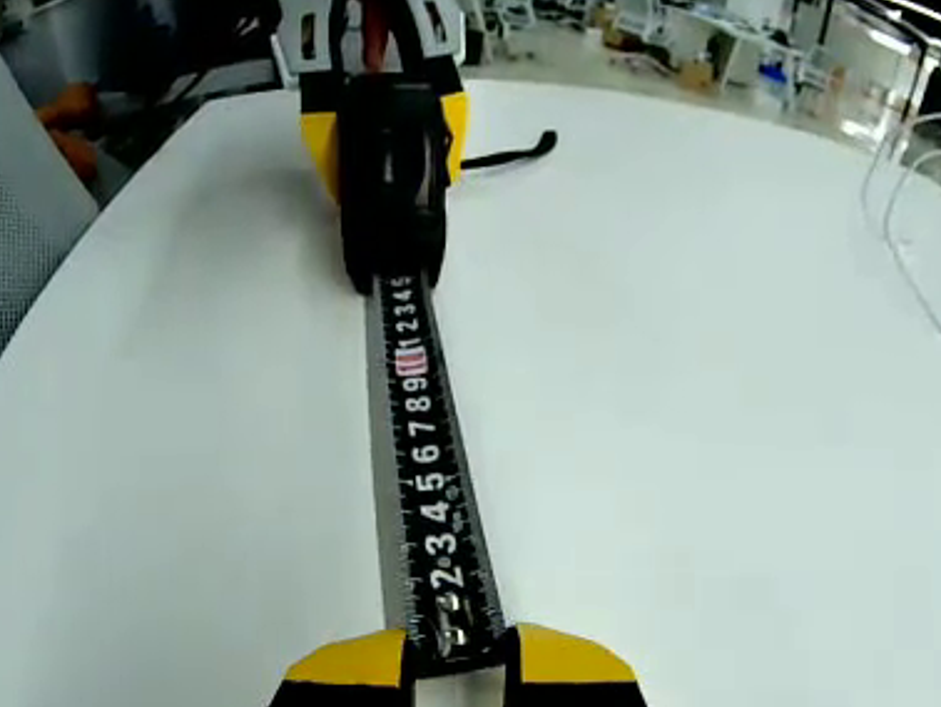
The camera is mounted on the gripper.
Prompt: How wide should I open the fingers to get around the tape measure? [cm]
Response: 2.8 centimetres

